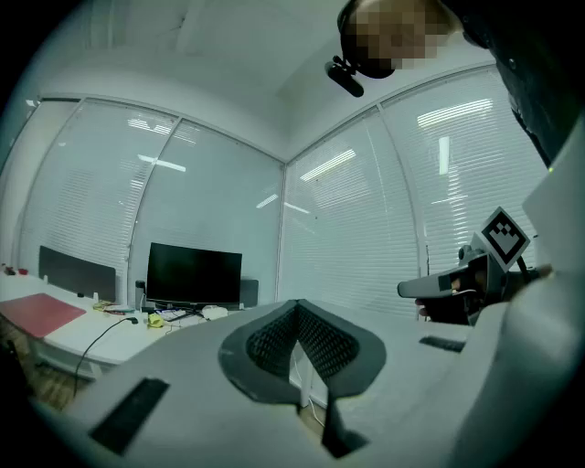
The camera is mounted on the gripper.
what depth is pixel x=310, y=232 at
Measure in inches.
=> 46
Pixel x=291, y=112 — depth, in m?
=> 1.90
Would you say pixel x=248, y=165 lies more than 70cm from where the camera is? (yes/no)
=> yes
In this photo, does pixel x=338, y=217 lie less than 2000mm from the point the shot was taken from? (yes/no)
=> yes
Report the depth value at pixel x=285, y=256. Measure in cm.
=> 136
